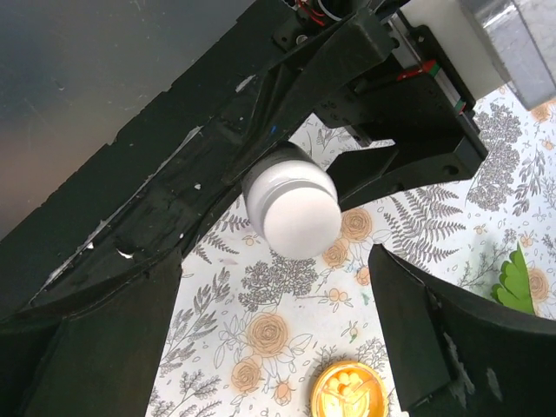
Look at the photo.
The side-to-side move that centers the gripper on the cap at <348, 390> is 7 cm right.
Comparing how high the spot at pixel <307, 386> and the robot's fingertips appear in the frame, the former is lower.
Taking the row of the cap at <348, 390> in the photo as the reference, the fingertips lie above it.
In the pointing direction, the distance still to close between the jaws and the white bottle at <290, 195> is 3 cm.
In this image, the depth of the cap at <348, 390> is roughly 32 cm.
